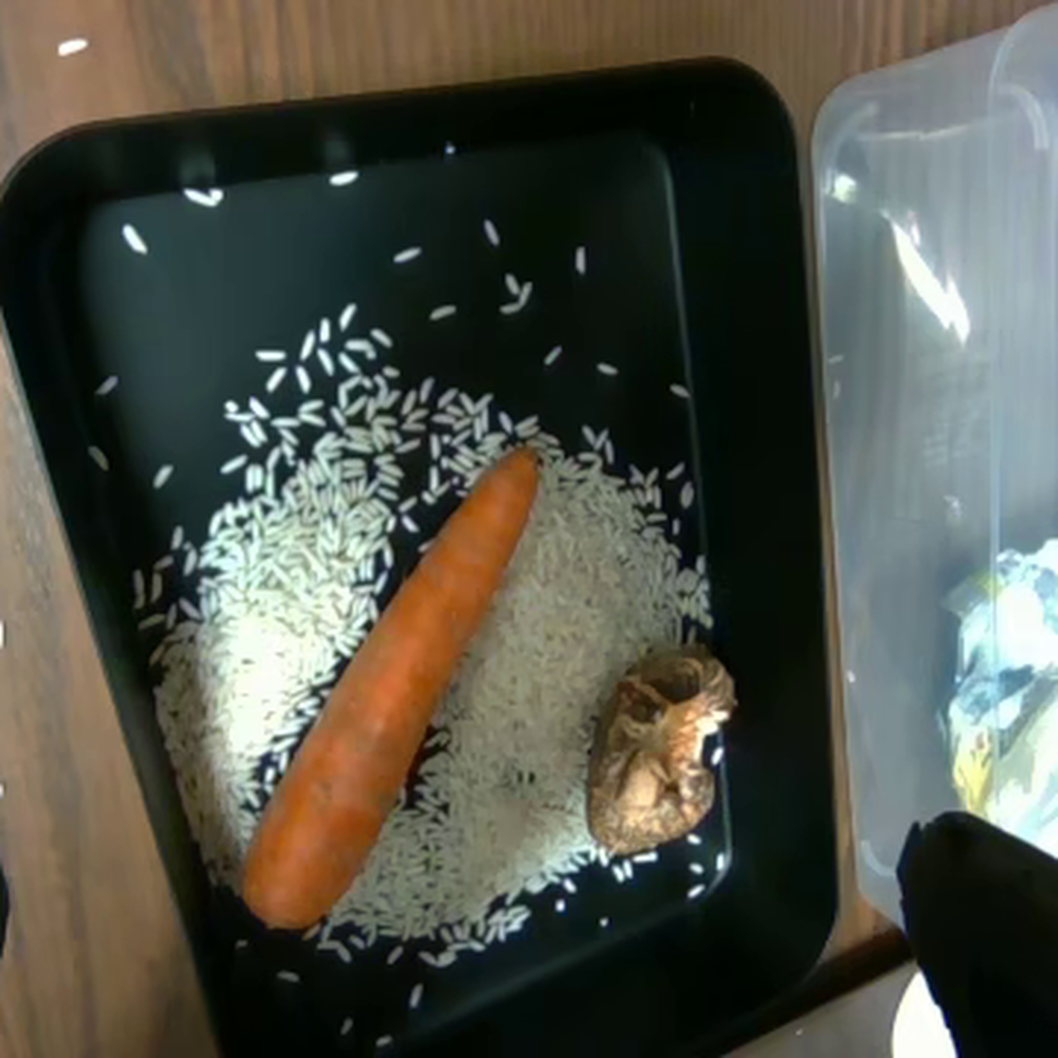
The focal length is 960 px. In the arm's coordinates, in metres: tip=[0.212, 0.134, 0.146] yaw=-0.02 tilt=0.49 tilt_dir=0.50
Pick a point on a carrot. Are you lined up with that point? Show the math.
Carrot: at (336, 797)
Where the gripper would land: (186, 546)
Error right in the picture ≈ 0.028 m
Error up in the picture ≈ -0.059 m
Picture right, in the arm's axes = (cos(yaw), sin(yaw)) = (cos(-0.02), sin(-0.02)) = (1.000, -0.020)
Picture up, in the arm's axes = (-sin(yaw), cos(yaw)) = (0.020, 1.000)
Move = error right × picture right + error up × picture up = 0.028 × (1.000, -0.020) + (-0.059) × (0.020, 1.000) = (0.027, -0.060) m
Goal = tip + move = (0.212, 0.134) + (0.027, -0.060) = (0.239, 0.074) m
Distance to move = √(0.027² + (-0.060)²) = 0.066 m
Lined up (within 0.02 m)? 0.066 ≥ 0.02, so no
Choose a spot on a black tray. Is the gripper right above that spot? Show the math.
Black tray: at (630, 163)
Where the gripper would land: (186, 546)
Error right in the picture ≈ 0.122 m
Error up in the picture ≈ 0.095 m
Picture right, in the arm's axes = (cos(yaw), sin(yaw)) = (cos(-0.02), sin(-0.02)) = (1.000, -0.020)
Picture up, in the arm's axes = (-sin(yaw), cos(yaw)) = (0.020, 1.000)
Move = error right × picture right + error up × picture up = 0.122 × (1.000, -0.020) + 0.095 × (0.020, 1.000) = (0.124, 0.093) m
Goal = tip + move = (0.212, 0.134) + (0.124, 0.093) = (0.336, 0.227) m
Distance to move = √(0.124² + 0.093²) = 0.155 m
Lined up (within 0.02 m)? 0.155 ≥ 0.02, so no
